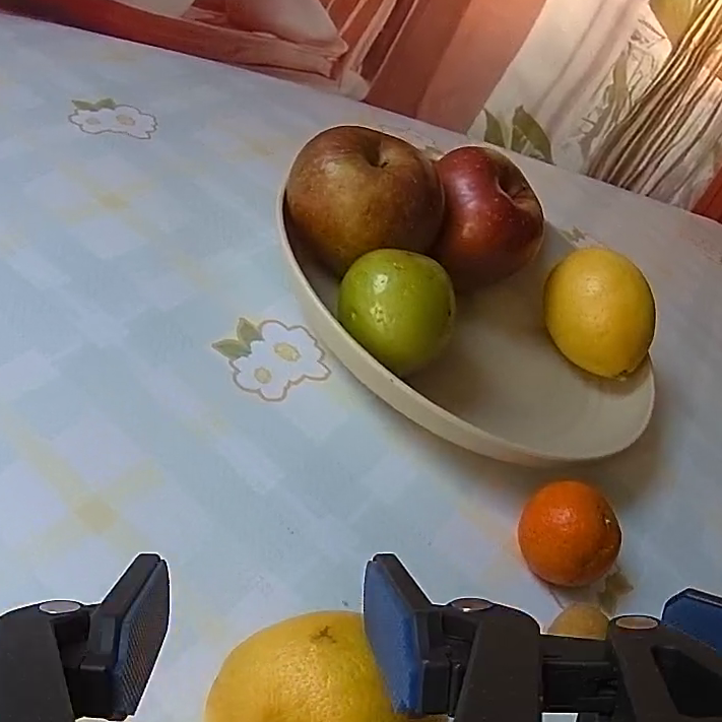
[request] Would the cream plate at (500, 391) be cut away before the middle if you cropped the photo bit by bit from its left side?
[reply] no
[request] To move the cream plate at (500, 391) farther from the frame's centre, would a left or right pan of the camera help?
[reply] left
